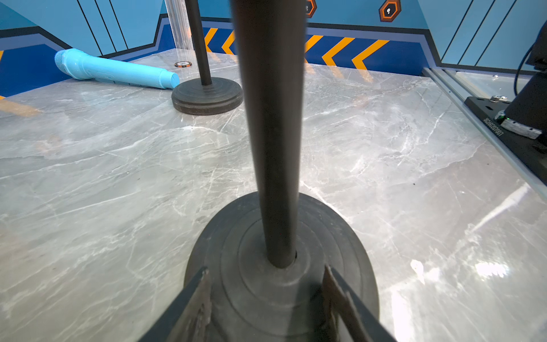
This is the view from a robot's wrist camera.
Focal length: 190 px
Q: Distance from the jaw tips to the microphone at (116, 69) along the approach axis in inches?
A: About 12.6 inches.
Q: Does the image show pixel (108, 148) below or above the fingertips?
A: Above.
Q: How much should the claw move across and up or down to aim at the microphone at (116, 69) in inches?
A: 10.7 inches to the left, then 3.2 inches up.
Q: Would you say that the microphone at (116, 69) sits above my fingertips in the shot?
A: Yes.
